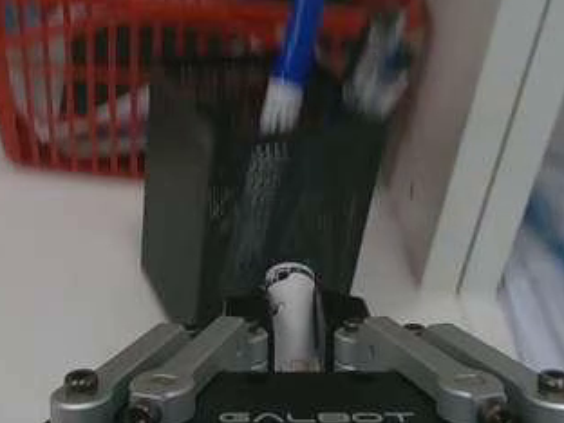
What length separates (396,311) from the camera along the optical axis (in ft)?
1.11

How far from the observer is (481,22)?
29.2cm

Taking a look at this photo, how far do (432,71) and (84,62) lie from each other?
0.573 feet

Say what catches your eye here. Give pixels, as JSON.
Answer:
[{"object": "white-tipped pen", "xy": [288, 291]}]

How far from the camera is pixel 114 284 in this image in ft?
1.07

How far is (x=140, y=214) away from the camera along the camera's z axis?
1.226ft

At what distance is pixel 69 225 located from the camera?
35.8 cm

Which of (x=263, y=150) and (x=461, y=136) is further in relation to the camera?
(x=461, y=136)

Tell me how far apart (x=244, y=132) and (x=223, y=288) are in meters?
0.07

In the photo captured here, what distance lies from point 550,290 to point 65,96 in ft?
0.84

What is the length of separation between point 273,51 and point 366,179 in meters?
0.08

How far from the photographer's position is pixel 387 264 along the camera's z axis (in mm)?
366

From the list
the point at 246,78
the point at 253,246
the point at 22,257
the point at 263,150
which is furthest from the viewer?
the point at 22,257

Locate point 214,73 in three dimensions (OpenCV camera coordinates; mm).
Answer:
(-29, -59, 296)

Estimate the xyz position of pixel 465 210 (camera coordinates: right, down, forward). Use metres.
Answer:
(0.084, -0.001, 0.327)

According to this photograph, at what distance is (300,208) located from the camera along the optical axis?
0.893 ft

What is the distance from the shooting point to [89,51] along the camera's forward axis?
338 millimetres

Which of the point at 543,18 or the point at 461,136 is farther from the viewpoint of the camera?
the point at 461,136
